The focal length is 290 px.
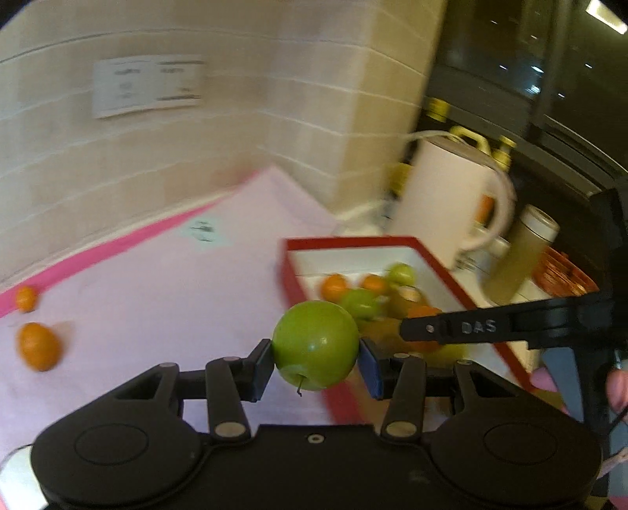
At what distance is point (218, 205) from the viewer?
473 mm

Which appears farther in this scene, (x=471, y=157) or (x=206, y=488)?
(x=471, y=157)

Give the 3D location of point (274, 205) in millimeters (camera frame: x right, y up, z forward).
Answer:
(-70, 119, 490)

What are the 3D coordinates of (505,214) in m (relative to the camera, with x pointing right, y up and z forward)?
(0.322, 0.103, 0.416)

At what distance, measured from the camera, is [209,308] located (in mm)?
343

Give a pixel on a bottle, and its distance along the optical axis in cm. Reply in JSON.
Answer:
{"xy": [518, 255], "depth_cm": 43.4}

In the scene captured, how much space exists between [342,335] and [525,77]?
0.69 metres

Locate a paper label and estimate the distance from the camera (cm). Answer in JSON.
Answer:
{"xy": [204, 232], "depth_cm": 43.6}

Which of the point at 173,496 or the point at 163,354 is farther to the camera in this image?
the point at 163,354

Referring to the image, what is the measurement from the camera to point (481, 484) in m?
0.04

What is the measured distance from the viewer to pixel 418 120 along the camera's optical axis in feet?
1.87

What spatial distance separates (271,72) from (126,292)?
44.1 cm

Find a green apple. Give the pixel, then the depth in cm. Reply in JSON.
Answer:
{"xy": [315, 345], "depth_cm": 13.1}

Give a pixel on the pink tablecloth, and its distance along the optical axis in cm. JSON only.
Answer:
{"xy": [177, 298], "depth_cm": 34.1}

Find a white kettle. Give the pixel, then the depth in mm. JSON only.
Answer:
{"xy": [444, 204], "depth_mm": 454}

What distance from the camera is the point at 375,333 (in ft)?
1.00

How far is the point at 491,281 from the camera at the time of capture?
0.50 metres

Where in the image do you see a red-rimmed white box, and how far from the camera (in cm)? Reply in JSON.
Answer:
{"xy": [353, 243], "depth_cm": 41.1}

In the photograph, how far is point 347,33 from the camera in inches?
12.89

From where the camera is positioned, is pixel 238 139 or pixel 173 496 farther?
pixel 238 139

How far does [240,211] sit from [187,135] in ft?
0.53

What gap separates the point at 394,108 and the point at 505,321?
0.50 meters

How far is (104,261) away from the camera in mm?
350
